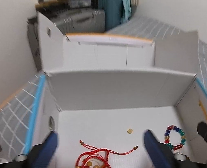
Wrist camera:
Operator: Okay, the spot at <26, 72> versus the spot at <89, 47>: which one's closer to the camera?
Robot: The closer one is the spot at <89, 47>.
Operator: ok so the spot at <68, 42> and the spot at <8, 58>, which one is further away from the camera in this shot
Robot: That would be the spot at <8, 58>.
Operator: Give me the depth of the spot at <188, 24>. [cm]
Robot: It's about 87.6 centimetres away.
